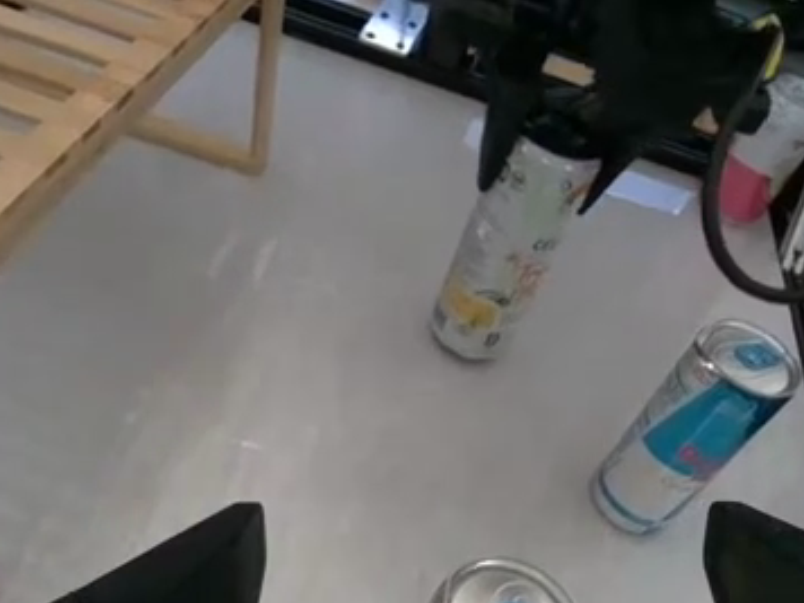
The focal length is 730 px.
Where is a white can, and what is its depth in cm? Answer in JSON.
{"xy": [527, 206], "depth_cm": 39.0}
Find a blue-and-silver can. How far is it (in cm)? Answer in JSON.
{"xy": [732, 382], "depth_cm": 33.9}
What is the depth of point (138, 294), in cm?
45.9
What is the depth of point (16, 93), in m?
0.281
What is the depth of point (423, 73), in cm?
71.8
